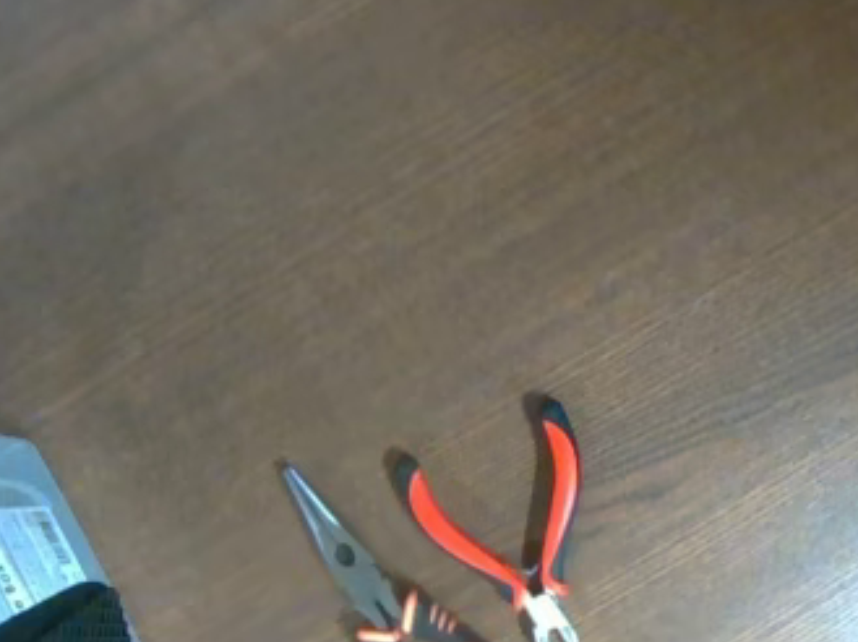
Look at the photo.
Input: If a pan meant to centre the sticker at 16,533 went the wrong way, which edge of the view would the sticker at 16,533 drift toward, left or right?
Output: left
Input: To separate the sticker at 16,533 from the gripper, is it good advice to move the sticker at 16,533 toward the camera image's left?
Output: yes
